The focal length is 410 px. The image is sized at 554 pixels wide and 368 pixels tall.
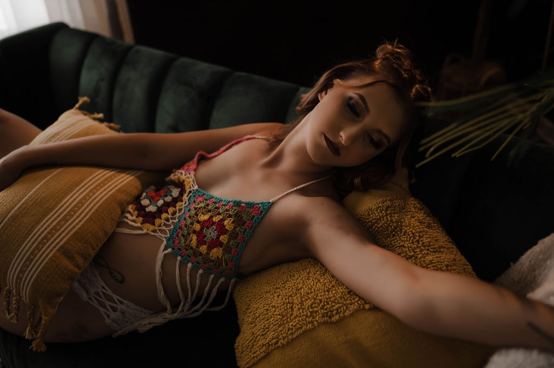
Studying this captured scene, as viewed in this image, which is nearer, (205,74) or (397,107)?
(397,107)

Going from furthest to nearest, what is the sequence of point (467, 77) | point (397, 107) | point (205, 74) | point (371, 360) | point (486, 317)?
point (467, 77) → point (205, 74) → point (397, 107) → point (371, 360) → point (486, 317)

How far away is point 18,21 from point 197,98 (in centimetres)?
120

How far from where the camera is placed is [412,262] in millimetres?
808

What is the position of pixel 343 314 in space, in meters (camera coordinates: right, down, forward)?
(0.13, 0.25, 0.79)

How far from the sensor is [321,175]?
1057 mm

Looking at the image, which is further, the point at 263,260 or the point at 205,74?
the point at 205,74

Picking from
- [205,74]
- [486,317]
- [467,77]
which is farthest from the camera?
[467,77]

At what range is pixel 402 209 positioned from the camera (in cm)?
92

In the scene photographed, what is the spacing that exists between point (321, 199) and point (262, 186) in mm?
165

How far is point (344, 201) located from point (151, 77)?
1027 mm

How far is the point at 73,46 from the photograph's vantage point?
6.19 ft

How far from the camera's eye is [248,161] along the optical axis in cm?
108

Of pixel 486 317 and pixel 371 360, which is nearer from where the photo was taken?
pixel 486 317

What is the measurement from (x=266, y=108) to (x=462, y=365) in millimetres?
934

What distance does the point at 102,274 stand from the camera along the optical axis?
1.04 metres

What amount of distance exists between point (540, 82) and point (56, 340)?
45.9 inches

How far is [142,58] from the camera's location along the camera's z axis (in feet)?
5.57

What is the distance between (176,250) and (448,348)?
63cm

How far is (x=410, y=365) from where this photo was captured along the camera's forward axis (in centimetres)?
75

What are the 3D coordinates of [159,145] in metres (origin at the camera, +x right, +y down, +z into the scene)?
(-0.34, -0.11, 1.18)

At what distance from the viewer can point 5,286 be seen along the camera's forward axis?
992 millimetres

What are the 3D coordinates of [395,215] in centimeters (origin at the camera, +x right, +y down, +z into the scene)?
(26, 7, 90)
